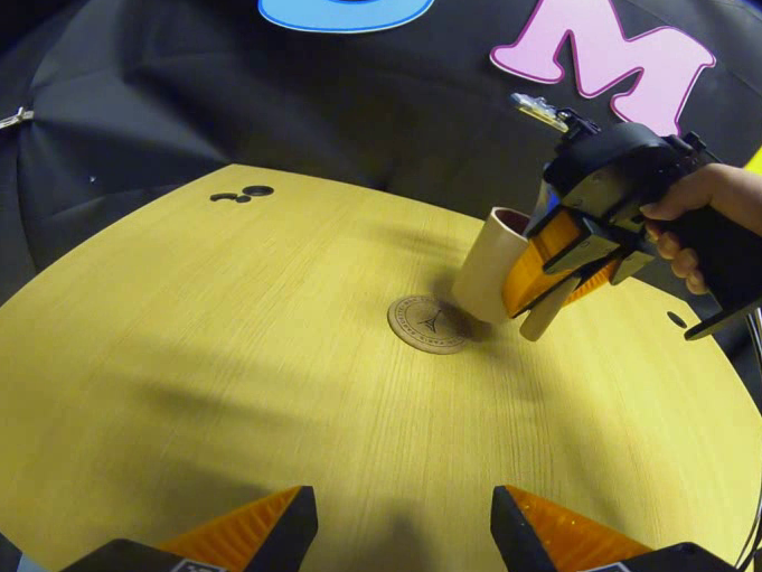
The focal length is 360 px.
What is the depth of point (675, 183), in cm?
15.3
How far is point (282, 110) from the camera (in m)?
0.488
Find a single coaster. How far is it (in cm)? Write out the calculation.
Pixel: (427, 324)
Edges: (392, 303), (467, 346)
Apparent size = sqrt((467 - 392)^2 + (346 - 303)^2) = 86 px
True size ≈ 9.6 cm
Depth = focal length * true size / apparent size = 360 * 9.6 / 86 = 40.2 cm
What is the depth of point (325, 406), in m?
0.264
